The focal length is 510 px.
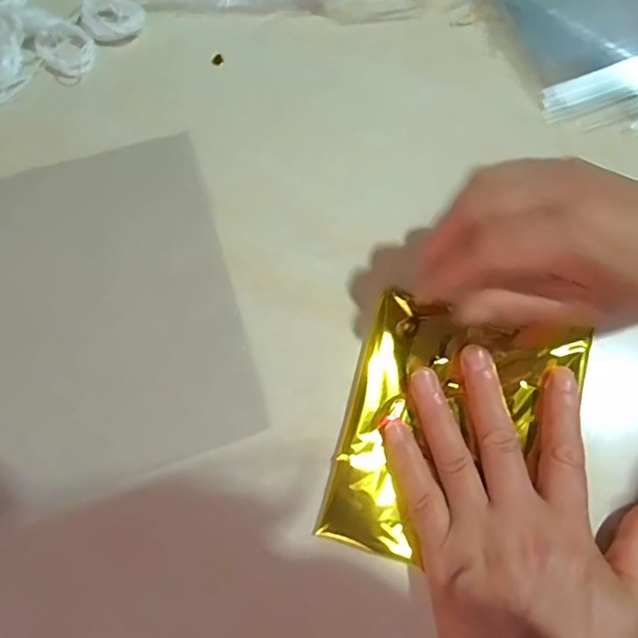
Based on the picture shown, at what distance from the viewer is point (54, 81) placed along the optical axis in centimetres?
33.6

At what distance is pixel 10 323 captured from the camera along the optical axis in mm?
293

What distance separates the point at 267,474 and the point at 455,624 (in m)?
0.108

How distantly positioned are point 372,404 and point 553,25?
0.293m

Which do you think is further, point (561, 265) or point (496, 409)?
point (496, 409)

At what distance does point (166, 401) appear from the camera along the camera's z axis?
0.912ft

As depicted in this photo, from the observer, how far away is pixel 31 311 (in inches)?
11.66

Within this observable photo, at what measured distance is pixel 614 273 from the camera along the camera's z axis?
202 millimetres

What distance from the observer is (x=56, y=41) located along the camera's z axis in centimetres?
34.1

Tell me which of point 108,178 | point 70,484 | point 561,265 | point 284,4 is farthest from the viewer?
point 284,4

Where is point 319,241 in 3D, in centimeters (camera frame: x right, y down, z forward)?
(0.1, -4.6, 30.1)

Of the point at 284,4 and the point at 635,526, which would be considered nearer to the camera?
the point at 635,526

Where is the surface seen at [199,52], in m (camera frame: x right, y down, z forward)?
(-0.079, -0.179, 0.343)

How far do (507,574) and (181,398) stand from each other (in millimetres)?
179

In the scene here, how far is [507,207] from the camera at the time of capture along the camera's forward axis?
21.2cm

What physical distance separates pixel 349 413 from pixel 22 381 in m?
0.174

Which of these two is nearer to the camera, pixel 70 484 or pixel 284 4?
pixel 70 484

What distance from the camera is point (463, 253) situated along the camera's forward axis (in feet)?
0.724

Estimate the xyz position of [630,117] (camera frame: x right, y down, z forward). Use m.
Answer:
(0.205, -0.132, 0.317)

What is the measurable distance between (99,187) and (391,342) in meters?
0.200

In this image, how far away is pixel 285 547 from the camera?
0.251 m

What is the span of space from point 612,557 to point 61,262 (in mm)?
329

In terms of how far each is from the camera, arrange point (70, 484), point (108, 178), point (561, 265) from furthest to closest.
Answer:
1. point (108, 178)
2. point (70, 484)
3. point (561, 265)
